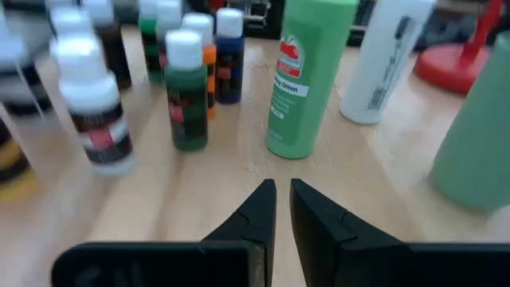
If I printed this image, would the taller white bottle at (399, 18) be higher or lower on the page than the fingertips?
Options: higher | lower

higher

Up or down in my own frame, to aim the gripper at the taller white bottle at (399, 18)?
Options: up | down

up

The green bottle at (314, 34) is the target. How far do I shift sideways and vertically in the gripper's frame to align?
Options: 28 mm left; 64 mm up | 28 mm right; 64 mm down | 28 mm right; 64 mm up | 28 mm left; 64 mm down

28 mm right; 64 mm up

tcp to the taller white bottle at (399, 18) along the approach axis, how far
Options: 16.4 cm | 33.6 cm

16.4 cm

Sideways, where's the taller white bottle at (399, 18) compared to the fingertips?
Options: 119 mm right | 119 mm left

119 mm right

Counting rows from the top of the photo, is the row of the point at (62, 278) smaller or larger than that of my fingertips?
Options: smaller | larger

larger

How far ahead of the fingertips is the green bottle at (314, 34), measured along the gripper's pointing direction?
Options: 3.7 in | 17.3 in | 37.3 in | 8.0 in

3.7 in

